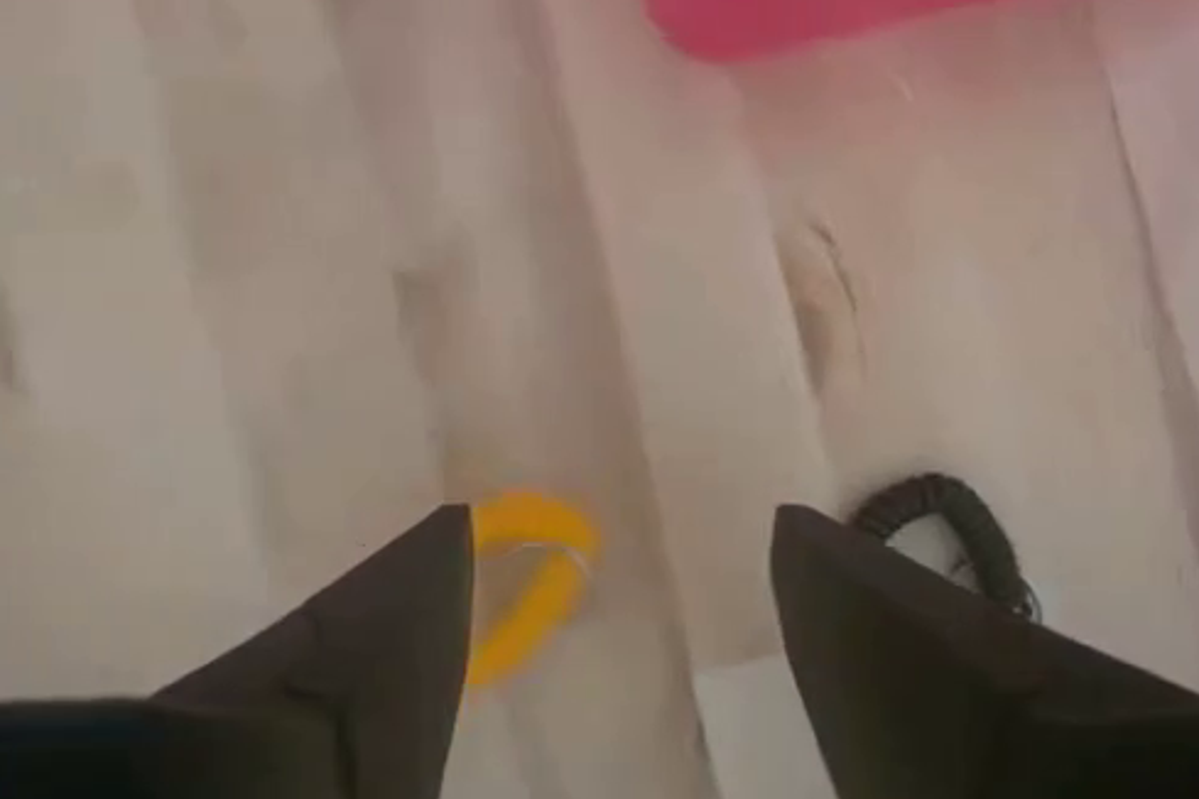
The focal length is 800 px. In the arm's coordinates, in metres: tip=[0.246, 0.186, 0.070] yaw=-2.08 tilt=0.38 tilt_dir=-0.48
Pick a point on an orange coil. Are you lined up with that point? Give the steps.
Orange coil: pixel (523, 582)
Going straight down, the gripper lands at: (602, 487)
Gap right in the image ~ -0.020 m
Gap up in the image ~ -0.022 m
Image right, in the arm's axes = (cos(yaw), sin(yaw)) = (cos(-2.08), sin(-2.08)) = (-0.487, -0.873)
Image up, in the arm's axes = (-sin(yaw), cos(yaw)) = (0.873, -0.487)
Move = gap right * image right + gap up * image up = -0.020 * (-0.487, -0.873) + (-0.022) * (0.873, -0.487) = (-0.009, 0.028) m
Goal = tip + move = (0.246, 0.186) + (-0.009, 0.028) = (0.237, 0.214) m
Length of the move = sqrt((-0.009)**2 + 0.028**2) = 0.029 m
Lined up (within 0.02 m)? 0.029 >= 0.02, so no
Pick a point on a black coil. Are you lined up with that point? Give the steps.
Black coil: pixel (955, 535)
Going straight down, the gripper lands at: (602, 487)
Gap right in the image ~ 0.085 m
Gap up in the image ~ -0.011 m
Image right, in the arm's axes = (cos(yaw), sin(yaw)) = (cos(-2.08), sin(-2.08)) = (-0.487, -0.873)
Image up, in the arm's axes = (-sin(yaw), cos(yaw)) = (0.873, -0.487)
Move = gap right * image right + gap up * image up = 0.085 * (-0.487, -0.873) + (-0.011) * (0.873, -0.487) = (-0.051, -0.069) m
Goal = tip + move = (0.246, 0.186) + (-0.051, -0.069) = (0.195, 0.117) m
Length of the move = sqrt((-0.051)**2 + (-0.069)**2) = 0.086 m
Lined up (within 0.02 m)? 0.086 >= 0.02, so no
